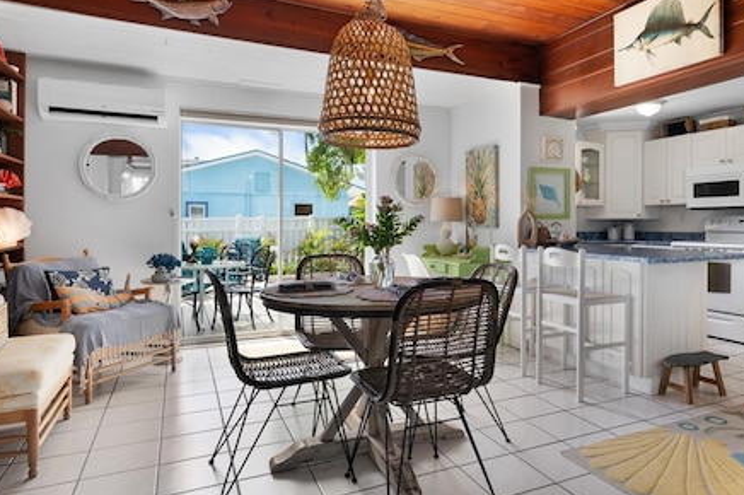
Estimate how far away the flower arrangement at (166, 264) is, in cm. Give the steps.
Edge pixels: (149, 258), (181, 265)
Actual size ≈ 27.3 cm
Size in the image = √((181 - 149)² + (265 - 258)²) = 33 px
Focal length ≈ 510 px
Depth = focal length · actual size / size in the image = 510 · 27.3 / 33 = 421.9 cm
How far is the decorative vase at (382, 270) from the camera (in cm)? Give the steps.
Edge pixels: (381, 249), (383, 287)
Actual size ≈ 20.1 cm
Size in the image = √((383 - 381)² + (287 - 249)²) = 38 px
Depth = focal length · actual size / size in the image = 510 · 20.1 / 38 = 269.8 cm
